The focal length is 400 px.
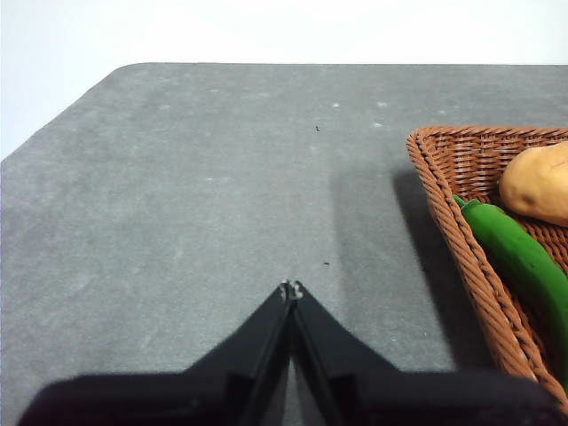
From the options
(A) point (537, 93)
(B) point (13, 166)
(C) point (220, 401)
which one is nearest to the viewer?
(C) point (220, 401)

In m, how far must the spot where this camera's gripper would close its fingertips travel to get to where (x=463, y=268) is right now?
0.125

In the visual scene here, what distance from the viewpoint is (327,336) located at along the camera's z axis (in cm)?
9.3

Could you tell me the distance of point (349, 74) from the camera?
0.674m

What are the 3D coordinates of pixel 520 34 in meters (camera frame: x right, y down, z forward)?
(0.394, -0.308, 0.693)

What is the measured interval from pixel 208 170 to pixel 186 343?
210mm

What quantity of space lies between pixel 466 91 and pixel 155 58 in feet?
1.720

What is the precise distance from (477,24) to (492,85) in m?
0.135

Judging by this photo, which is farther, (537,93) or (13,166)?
(537,93)

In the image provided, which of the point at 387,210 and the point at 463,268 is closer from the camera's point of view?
the point at 463,268

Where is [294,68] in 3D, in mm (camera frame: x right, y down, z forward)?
(6, -252, 702)

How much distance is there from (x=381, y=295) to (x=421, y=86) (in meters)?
0.450

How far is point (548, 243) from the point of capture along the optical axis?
30.7cm

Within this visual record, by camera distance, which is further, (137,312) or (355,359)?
(137,312)

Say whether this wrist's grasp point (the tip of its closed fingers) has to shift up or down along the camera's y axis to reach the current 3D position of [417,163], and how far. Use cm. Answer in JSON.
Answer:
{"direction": "up", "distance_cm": 6.5}

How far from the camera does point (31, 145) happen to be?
1.519 feet

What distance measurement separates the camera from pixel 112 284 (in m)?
0.287

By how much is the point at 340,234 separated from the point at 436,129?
128 mm

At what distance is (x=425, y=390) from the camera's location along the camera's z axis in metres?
0.054

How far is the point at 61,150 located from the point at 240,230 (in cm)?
25.5

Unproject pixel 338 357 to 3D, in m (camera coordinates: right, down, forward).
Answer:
(0.010, 0.030, 0.084)

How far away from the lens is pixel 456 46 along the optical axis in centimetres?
70.7

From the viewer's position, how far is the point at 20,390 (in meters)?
0.222

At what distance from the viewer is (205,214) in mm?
355

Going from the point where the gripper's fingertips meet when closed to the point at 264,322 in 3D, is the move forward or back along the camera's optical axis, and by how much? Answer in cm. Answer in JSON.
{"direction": "back", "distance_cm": 3.2}

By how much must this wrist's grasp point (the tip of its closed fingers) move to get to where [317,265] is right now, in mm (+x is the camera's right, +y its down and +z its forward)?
(20, 13, 171)

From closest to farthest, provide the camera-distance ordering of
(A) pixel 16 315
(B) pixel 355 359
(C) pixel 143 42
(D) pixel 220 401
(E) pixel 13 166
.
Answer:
(D) pixel 220 401 → (B) pixel 355 359 → (A) pixel 16 315 → (E) pixel 13 166 → (C) pixel 143 42
